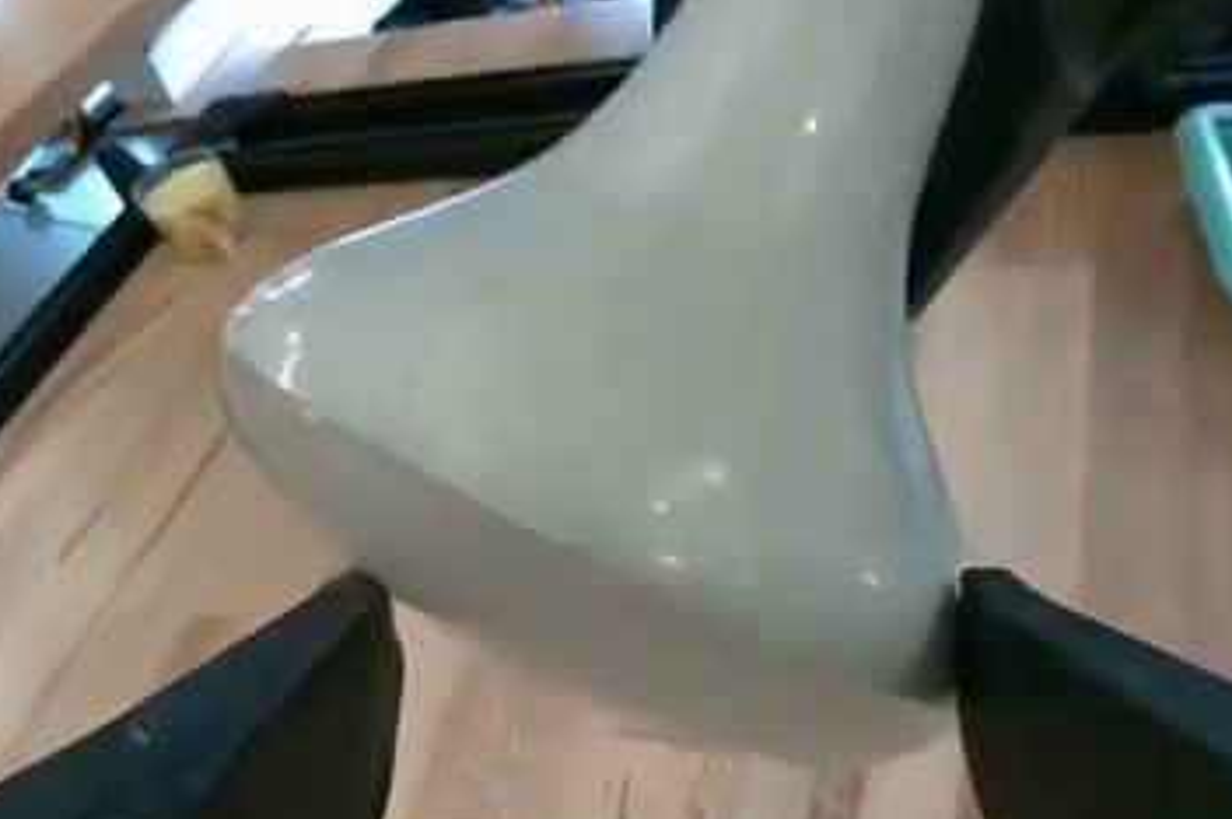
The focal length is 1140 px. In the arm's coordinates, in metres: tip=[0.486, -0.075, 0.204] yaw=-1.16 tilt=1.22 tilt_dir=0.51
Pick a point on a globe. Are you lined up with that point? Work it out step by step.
Globe: at (607, 467)
Spot straight below the gripper: (650, 637)
Error right in the picture ≈ 0.002 m
Error up in the picture ≈ -0.001 m
Picture right, in the arm's axes = (cos(yaw), sin(yaw)) = (cos(-1.16), sin(-1.16)) = (0.399, -0.917)
Picture up, in the arm's axes = (-sin(yaw), cos(yaw)) = (0.917, 0.399)
Move = error right × picture right + error up × picture up = 0.002 × (0.399, -0.917) + (-0.001) × (0.917, 0.399) = (0.000, -0.002) m
Goal = tip + move = (0.486, -0.075) + (0.000, -0.002) = (0.486, -0.077) m
Length of the move = √(0.000² + (-0.002)²) = 0.002 m
Lined up (within 0.02 m)? 0.002 < 0.02, so yes
